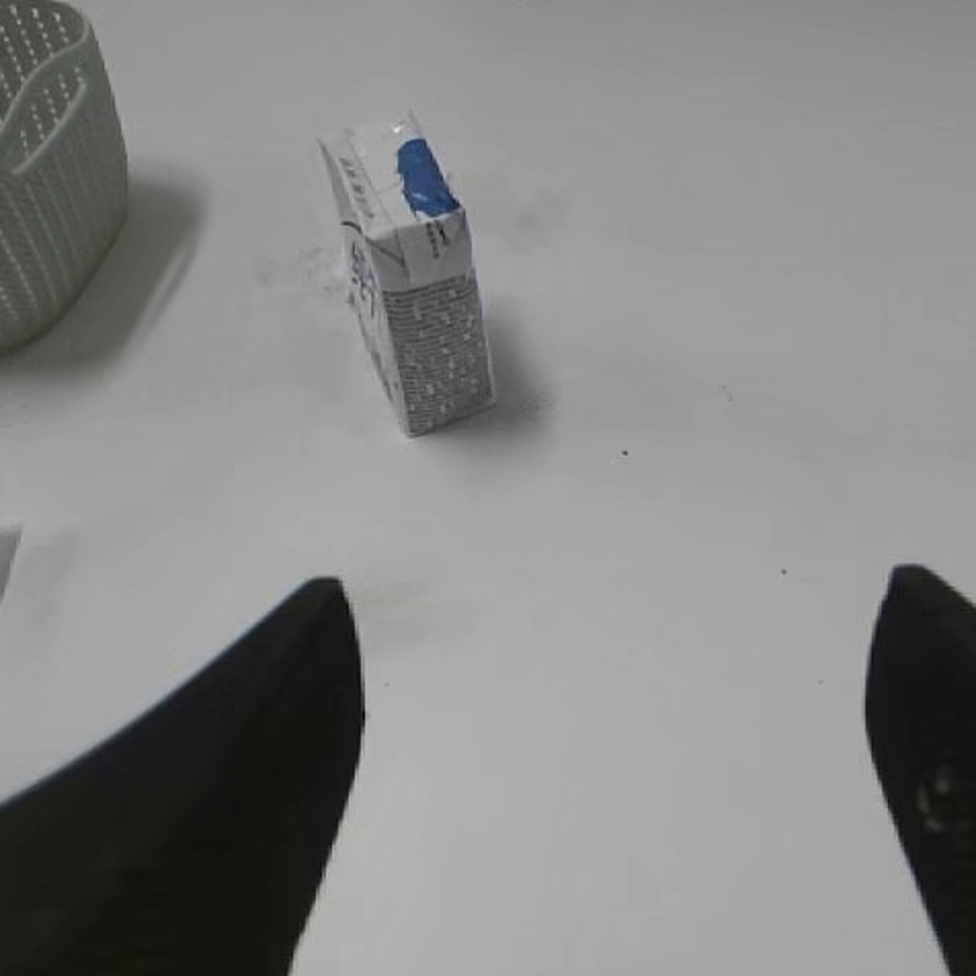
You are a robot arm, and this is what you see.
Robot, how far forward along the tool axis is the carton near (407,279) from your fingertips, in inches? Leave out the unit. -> 9.2
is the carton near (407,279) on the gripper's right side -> no
